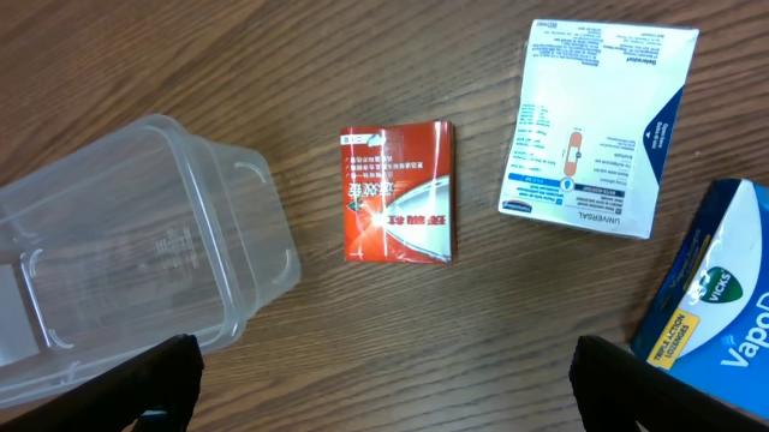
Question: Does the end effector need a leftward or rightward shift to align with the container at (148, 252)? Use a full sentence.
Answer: To bring the tool in line with the container at (148, 252), nudge it left.

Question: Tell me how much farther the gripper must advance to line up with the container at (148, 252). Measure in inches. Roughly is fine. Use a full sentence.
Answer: Along where the gripper points, the separation between its tips and the container at (148, 252) is 9in.

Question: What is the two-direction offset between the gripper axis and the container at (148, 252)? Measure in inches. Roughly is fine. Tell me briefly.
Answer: It's 8in left and 4in down.

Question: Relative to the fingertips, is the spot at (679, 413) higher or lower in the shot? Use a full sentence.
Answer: In the shot, the spot at (679, 413) appears lower than the fingertips.

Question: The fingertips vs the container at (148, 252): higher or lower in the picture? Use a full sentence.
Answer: The fingertips are lower in the picture.

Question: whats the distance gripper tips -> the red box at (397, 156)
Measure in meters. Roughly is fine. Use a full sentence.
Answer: Distance from the claw tips to the red box at (397, 156) is estimated at 0.17m.

